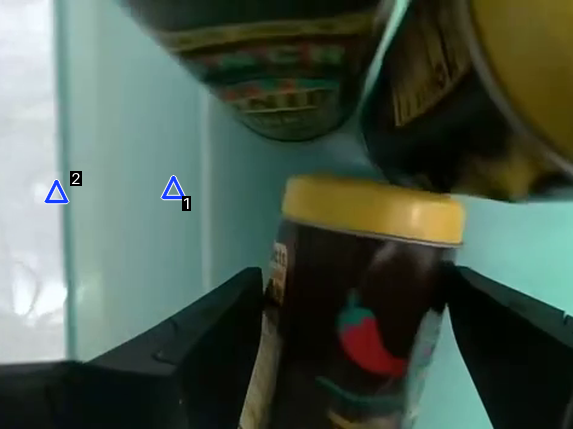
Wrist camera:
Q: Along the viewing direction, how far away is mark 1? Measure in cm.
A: 14.1 centimetres
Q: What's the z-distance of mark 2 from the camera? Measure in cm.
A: 14.4 centimetres
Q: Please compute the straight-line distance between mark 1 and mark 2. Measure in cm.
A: 4.1 centimetres
